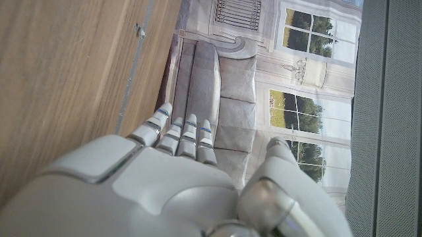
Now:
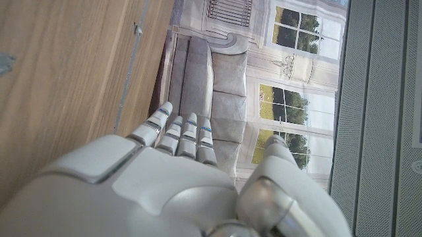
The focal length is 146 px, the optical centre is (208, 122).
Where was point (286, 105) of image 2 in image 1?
[299, 112]
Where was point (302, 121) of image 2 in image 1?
[316, 129]
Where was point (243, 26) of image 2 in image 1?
[252, 29]
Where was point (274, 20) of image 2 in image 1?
[284, 22]
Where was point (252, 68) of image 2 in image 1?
[262, 72]
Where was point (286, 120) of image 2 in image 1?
[299, 129]
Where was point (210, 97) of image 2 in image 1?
[217, 103]
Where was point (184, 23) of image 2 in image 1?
[190, 27]
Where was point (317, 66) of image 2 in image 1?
[331, 70]
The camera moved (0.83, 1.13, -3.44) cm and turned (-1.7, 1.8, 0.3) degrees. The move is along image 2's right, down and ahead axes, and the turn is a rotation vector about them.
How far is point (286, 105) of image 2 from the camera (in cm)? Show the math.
In image 1: (299, 112)
Lens distortion: small
With the camera's turn undone = (299, 112) rotated by (1.7, -1.8, -0.3) degrees = (293, 107)
Parallax in x = 293 - 286 = 7 px, too small to triangulate
Estimated depth ≈ 66.1 cm
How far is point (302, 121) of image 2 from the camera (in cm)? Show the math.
In image 1: (316, 129)
Lens distortion: small
With the camera's turn undone = (316, 129) rotated by (1.7, -1.8, -0.3) degrees = (309, 124)
Parallax in x = 309 - 302 = 7 px, too small to triangulate
Estimated depth ≈ 66.2 cm
